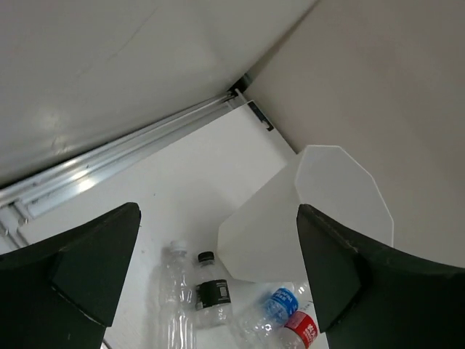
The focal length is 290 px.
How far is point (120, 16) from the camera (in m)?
0.317
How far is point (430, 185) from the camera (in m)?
0.699
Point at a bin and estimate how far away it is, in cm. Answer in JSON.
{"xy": [312, 196], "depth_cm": 53.9}
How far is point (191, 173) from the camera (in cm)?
66.4
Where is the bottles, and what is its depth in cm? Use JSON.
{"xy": [211, 291], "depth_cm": 50.8}
